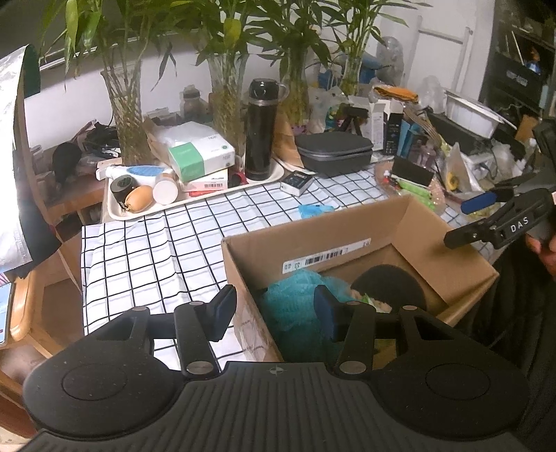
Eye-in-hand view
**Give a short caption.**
A gripper reaches toward an open cardboard box on a cluttered table with a checked cloth.

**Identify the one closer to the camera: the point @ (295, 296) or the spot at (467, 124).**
The point @ (295, 296).

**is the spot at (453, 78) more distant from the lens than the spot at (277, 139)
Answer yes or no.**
Yes.

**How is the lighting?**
The scene is brightly lit, though the gripper in the foreground is dark.

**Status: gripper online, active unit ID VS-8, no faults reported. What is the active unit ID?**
The active unit ID is VS-8.

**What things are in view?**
Cardboard box, black flask, tray of items, plants in glass vases, wooden chair, grippers, checked tablecloth.

